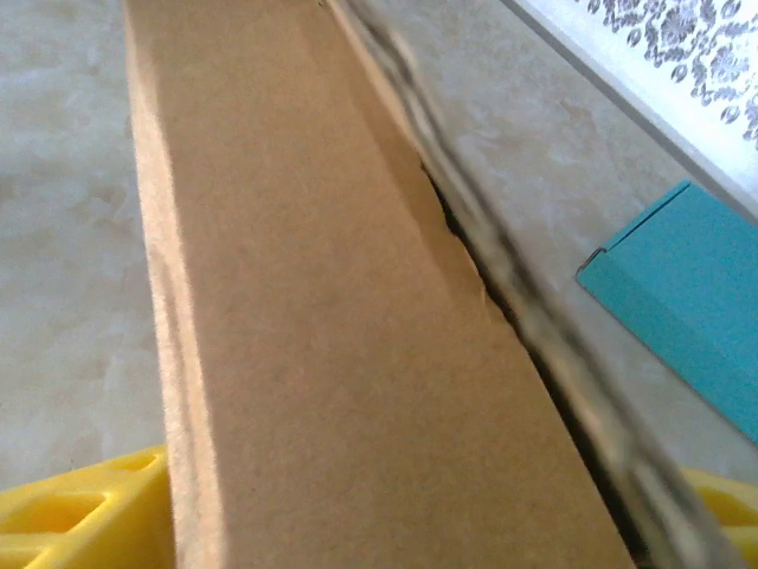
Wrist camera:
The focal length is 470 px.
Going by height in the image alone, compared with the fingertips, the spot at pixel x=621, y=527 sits lower.
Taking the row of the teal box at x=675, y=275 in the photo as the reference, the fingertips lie below it.
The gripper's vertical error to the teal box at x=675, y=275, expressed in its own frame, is 4 centimeters down.
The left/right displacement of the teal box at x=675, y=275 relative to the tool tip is 18 centimeters to the right.
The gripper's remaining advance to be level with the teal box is 18 centimeters.
